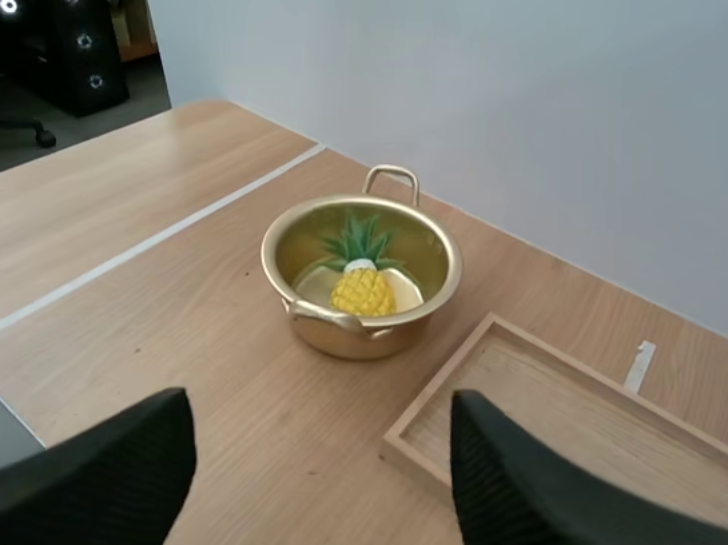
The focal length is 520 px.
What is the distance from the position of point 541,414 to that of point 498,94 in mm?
303

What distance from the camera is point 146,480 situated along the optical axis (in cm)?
9.8

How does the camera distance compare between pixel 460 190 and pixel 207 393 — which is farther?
pixel 460 190

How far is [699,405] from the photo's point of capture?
16.74 inches

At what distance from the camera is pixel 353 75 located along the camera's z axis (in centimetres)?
60.4

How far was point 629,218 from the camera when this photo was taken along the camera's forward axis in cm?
48.5

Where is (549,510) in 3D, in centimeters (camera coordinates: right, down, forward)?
(2.4, 3.0, 6.5)

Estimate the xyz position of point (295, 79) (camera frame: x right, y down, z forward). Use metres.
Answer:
(-0.087, -0.247, 0.666)

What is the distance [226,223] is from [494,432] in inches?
19.98

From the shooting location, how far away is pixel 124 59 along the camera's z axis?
231.4cm

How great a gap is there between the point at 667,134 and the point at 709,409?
234mm

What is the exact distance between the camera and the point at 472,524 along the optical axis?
3.67 inches

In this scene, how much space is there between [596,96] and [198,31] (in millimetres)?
556

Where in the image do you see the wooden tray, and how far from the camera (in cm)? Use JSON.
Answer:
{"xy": [577, 405], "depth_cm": 40.8}

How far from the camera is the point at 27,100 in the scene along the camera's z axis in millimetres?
2185

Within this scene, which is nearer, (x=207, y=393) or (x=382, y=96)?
(x=207, y=393)

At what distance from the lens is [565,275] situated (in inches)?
21.19

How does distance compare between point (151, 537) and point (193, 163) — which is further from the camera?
point (193, 163)
